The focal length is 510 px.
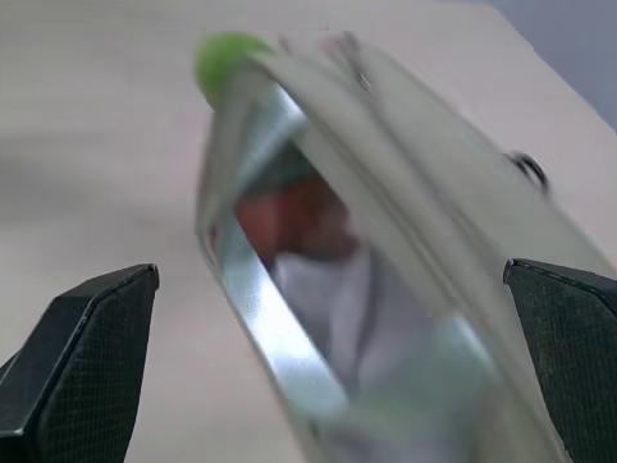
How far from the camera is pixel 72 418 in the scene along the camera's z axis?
0.201ft

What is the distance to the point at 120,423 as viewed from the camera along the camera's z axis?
7.5 cm

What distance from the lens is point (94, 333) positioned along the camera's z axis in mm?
68

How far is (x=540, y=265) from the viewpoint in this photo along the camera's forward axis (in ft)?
0.322

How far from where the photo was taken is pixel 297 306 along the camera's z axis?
0.257m

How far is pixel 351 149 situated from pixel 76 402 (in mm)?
158

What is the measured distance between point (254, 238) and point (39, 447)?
22.0cm

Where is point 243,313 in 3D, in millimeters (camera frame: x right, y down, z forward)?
(-38, 49, 296)

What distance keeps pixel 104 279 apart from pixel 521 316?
79 millimetres

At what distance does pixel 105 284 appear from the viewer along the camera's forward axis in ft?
0.266

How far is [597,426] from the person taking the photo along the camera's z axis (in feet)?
0.244

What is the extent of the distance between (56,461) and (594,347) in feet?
0.250

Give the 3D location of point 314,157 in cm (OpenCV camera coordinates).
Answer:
(0.2, -3.1, 21.9)

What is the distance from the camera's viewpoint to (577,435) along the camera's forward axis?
0.079 meters

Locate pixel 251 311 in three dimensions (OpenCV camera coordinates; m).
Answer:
(-0.033, 0.046, 0.285)

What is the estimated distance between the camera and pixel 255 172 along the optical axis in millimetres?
257
